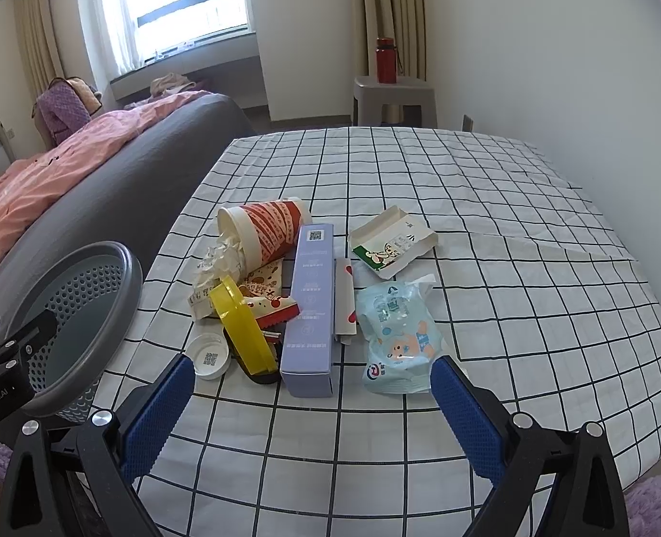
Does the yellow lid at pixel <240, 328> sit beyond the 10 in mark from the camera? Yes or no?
no

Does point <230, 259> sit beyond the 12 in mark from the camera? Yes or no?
no

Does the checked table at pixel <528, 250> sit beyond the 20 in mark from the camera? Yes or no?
no

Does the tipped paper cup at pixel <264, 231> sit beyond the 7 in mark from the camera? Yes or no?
yes

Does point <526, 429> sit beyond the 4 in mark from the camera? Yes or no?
no

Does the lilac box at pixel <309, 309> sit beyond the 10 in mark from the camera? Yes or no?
no

